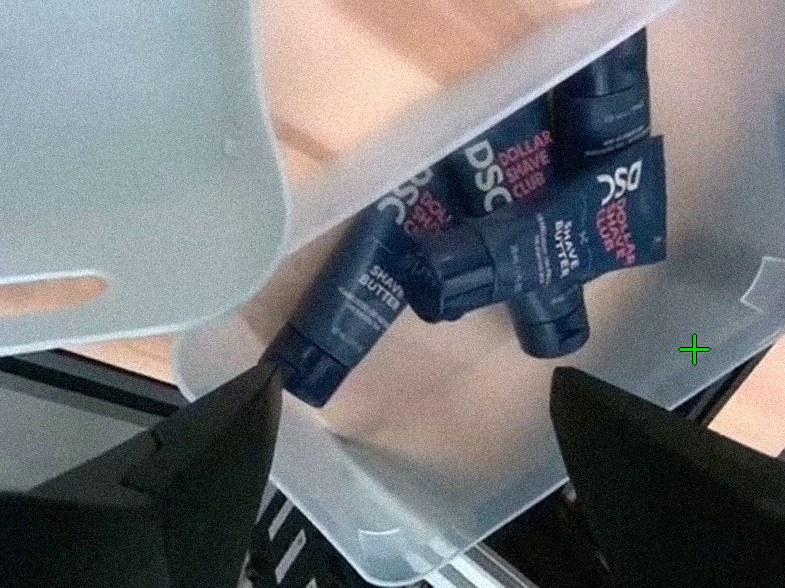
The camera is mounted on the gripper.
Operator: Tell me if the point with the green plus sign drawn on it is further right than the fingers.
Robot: yes
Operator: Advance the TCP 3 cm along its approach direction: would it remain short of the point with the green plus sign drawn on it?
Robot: yes
